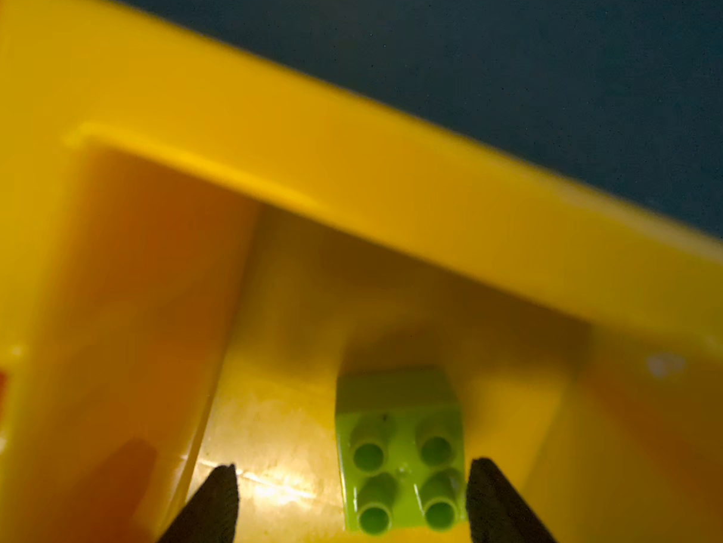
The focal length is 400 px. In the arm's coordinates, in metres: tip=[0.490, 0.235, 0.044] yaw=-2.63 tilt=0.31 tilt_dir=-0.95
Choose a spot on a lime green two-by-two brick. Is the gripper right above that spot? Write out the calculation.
Lime green two-by-two brick: pixel (401, 452)
Going straight down, the gripper lands at: (336, 473)
Error right in the picture ≈ 0.016 m
Error up in the picture ≈ 0.005 m
Picture right, in the arm's axes = (cos(yaw), sin(yaw)) = (cos(-2.63), sin(-2.63)) = (-0.872, -0.490)
Picture up, in the arm's axes = (-sin(yaw), cos(yaw)) = (0.490, -0.872)
Move = error right · picture right + error up · picture up = 0.016 · (-0.872, -0.490) + 0.005 · (0.490, -0.872) = (-0.012, -0.012) m
New position = tip + move = (0.490, 0.235) + (-0.012, -0.012) = (0.478, 0.223) m
Distance to move = √((-0.012)² + (-0.012)²) = 0.017 m
Lined up (within 0.02 m)? 0.017 < 0.02, so yes
